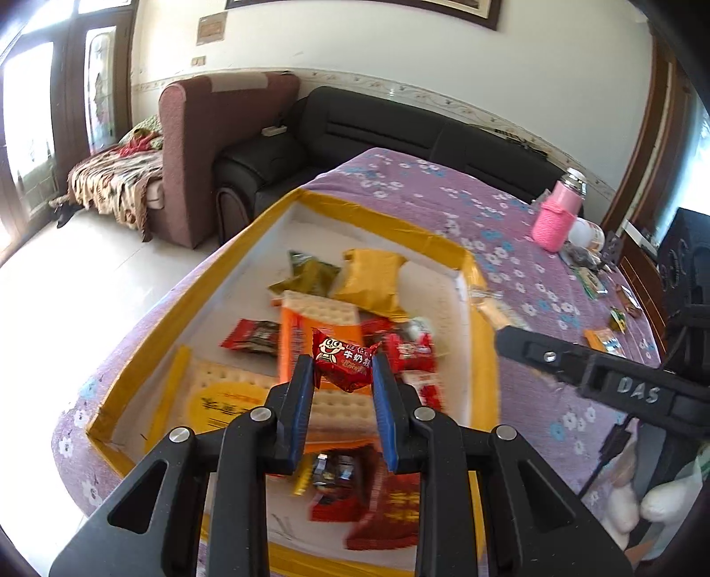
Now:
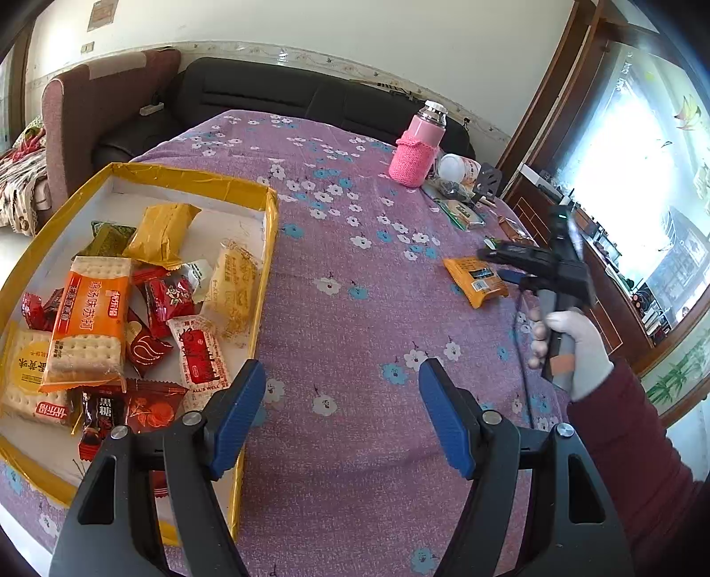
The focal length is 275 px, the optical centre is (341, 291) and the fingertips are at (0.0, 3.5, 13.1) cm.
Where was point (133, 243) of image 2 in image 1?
[351, 286]
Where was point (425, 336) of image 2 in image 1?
[576, 401]
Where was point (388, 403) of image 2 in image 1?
[552, 455]
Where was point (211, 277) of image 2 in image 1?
[442, 337]
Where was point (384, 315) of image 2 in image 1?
[551, 381]
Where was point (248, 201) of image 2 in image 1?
[445, 259]
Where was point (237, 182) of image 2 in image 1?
[438, 238]
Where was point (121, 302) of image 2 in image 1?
[364, 356]
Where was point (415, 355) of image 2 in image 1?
[569, 416]
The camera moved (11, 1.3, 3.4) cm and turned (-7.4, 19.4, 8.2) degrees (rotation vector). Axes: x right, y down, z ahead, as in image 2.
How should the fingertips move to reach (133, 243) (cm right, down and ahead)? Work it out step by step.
In image 1: (351, 286)
Lens distortion: too large to triangulate
Depth ≈ 18.8 cm
Right of the camera ≈ -18.3 cm
Down from the camera ≈ -4.3 cm
Offset = (right, down, depth) - fingertips = (-18.3, -4.3, 18.8) - (0.0, 3.5, 13.1) = (-18.3, -7.8, 5.7) cm
Would closing now pinch that exact spot? no
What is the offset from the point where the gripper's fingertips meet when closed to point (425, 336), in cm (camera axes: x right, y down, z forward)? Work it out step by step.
In image 1: (576, 401)
Lens distortion: too large to triangulate
Depth ≈ 26.9 cm
Right of the camera ≈ 8.6 cm
Down from the camera ≈ 4.7 cm
Offset = (right, down, depth) - fingertips = (8.6, 4.7, 26.9) - (0.0, 3.5, 13.1) = (8.6, 1.2, 13.8) cm
Would closing now pinch that exact spot? no
